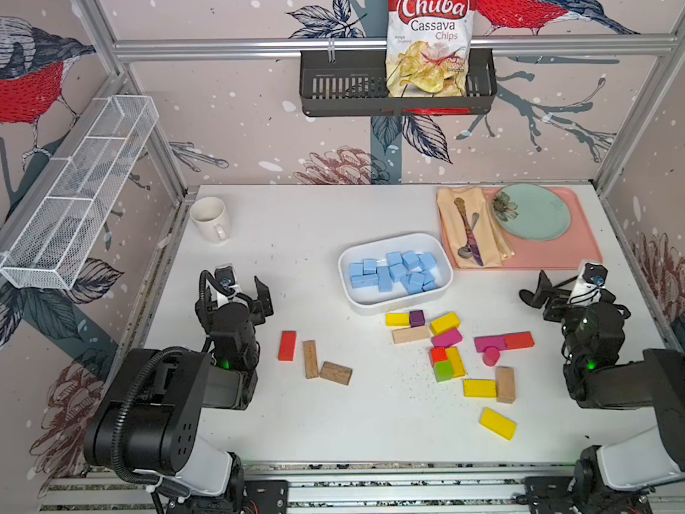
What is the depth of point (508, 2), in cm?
90.4
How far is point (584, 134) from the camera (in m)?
1.148
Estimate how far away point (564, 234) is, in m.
1.091
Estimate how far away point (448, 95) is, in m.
0.890
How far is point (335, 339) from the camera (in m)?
0.943
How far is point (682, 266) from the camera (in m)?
0.966
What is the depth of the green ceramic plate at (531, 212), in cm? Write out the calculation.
Edges: (492, 212), (570, 212)
True span ≈ 20.2 cm
Span in pixels = 570 - 492 = 78 px
Focal length ≈ 440 px
Depth = focal length · true span / span in pixels = 440 · 20.2 / 78 = 113.9 cm
